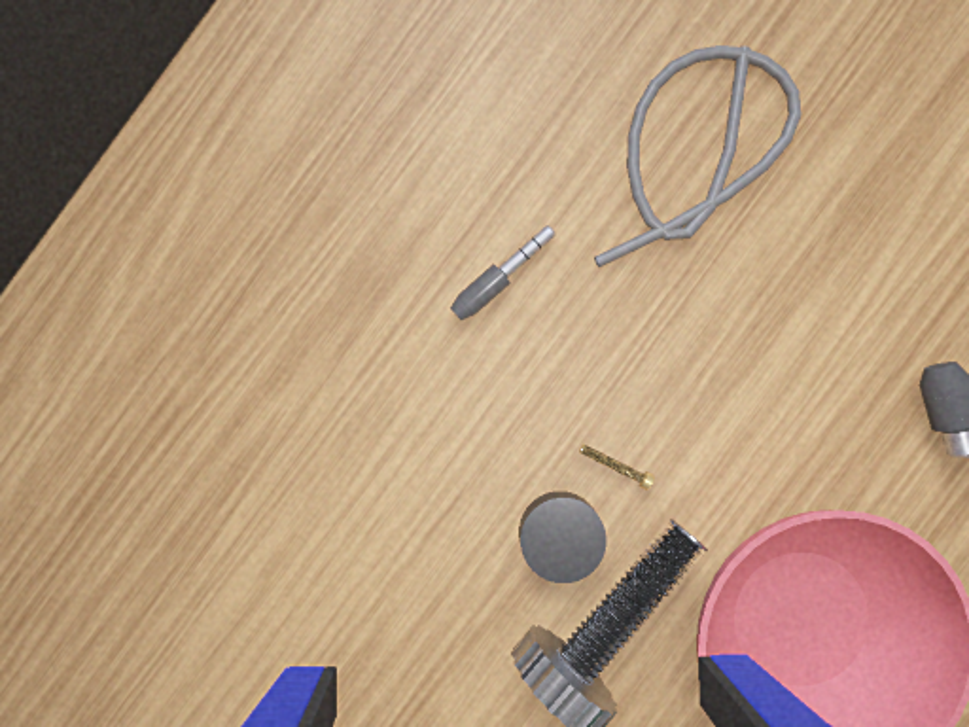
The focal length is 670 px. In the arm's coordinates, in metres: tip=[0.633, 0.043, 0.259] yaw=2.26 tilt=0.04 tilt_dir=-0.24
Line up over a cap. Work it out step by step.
Cap: pixel (563, 536)
Where the gripper would land: (498, 492)
Offset right in the picture: about 0.028 m
Offset up in the picture: about -0.016 m
Picture right, in the arm's axes = (cos(yaw), sin(yaw)) = (cos(2.26), sin(2.26)) = (-0.636, 0.772)
Picture up, in the arm's axes = (-sin(yaw), cos(yaw)) = (-0.772, -0.636)
Move = offset right * picture right + offset up * picture up = 0.028 * (-0.636, 0.772) + (-0.016) * (-0.772, -0.636) = (-0.005, 0.032) m
New position = tip + move = (0.633, 0.043) + (-0.005, 0.032) = (0.628, 0.075) m
Length of the move = sqrt((-0.005)^2 + 0.032^2) = 0.032 m
Lined up already (within 0.02 m)? 0.032 >= 0.02, so no
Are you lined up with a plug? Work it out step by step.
Plug: pixel (496, 277)
Where the gripper would land: (498, 492)
Offset right in the picture: about 0.001 m
Offset up in the picture: about 0.097 m
Picture right, in the arm's axes = (cos(yaw), sin(yaw)) = (cos(2.26), sin(2.26)) = (-0.636, 0.772)
Picture up, in the arm's axes = (-sin(yaw), cos(yaw)) = (-0.772, -0.636)
Move = offset right * picture right + offset up * picture up = 0.001 * (-0.636, 0.772) + 0.097 * (-0.772, -0.636) = (-0.076, -0.061) m
New position = tip + move = (0.633, 0.043) + (-0.076, -0.061) = (0.557, -0.018) m
Length of the move = sqrt((-0.076)^2 + (-0.061)^2) = 0.097 m
Lined up (within 0.02 m)? 0.097 >= 0.02, so no
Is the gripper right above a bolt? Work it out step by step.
Bolt: pixel (617, 466)
Where the gripper would land: (498, 492)
Offset right in the picture: about 0.054 m
Offset up in the picture: about 0.012 m
Picture right, in the arm's axes = (cos(yaw), sin(yaw)) = (cos(2.26), sin(2.26)) = (-0.636, 0.772)
Picture up, in the arm's axes = (-sin(yaw), cos(yaw)) = (-0.772, -0.636)
Move = offset right * picture right + offset up * picture up = 0.054 * (-0.636, 0.772) + 0.012 * (-0.772, -0.636) = (-0.044, 0.034) m
New position = tip + move = (0.633, 0.043) + (-0.044, 0.034) = (0.589, 0.077) m
Length of the move = sqrt((-0.044)^2 + 0.034^2) = 0.056 m
Lined up (within 0.02 m)? 0.056 >= 0.02, so no
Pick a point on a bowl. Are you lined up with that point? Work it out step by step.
Bowl: pixel (846, 620)
Where the gripper would land: (498, 492)
Offset right in the picture: about 0.158 m
Offset up in the picture: about -0.059 m
Picture right, in the arm's axes = (cos(yaw), sin(yaw)) = (cos(2.26), sin(2.26)) = (-0.636, 0.772)
Picture up, in the arm's axes = (-sin(yaw), cos(yaw)) = (-0.772, -0.636)
Move = offset right * picture right + offset up * picture up = 0.158 * (-0.636, 0.772) + (-0.059) * (-0.772, -0.636) = (-0.055, 0.160) m
New position = tip + move = (0.633, 0.043) + (-0.055, 0.160) = (0.578, 0.203) m
Length of the move = sqrt((-0.055)^2 + 0.160^2) = 0.169 m
Lined up (within 0.02 m)? 0.169 >= 0.02, so no
